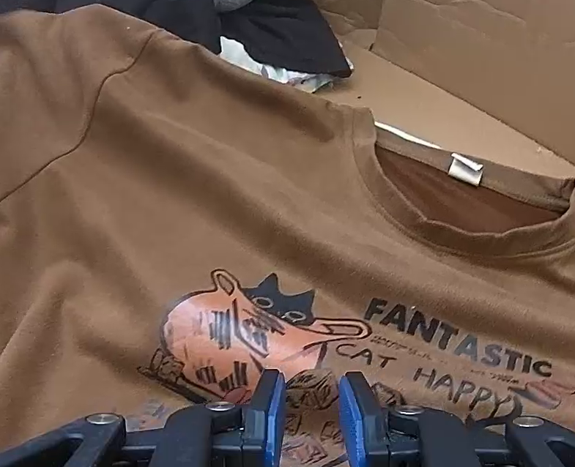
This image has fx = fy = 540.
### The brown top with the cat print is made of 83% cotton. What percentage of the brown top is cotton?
The brown top is 83% cotton.

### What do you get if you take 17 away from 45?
28

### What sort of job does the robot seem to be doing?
Handling or sorting clothes

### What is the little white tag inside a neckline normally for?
Showing size, brand or care details

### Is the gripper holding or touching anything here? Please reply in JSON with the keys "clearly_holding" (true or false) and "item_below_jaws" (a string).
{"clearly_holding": false, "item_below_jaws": "brown printed shirt"}

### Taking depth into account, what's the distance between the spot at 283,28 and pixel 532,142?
28.6 cm

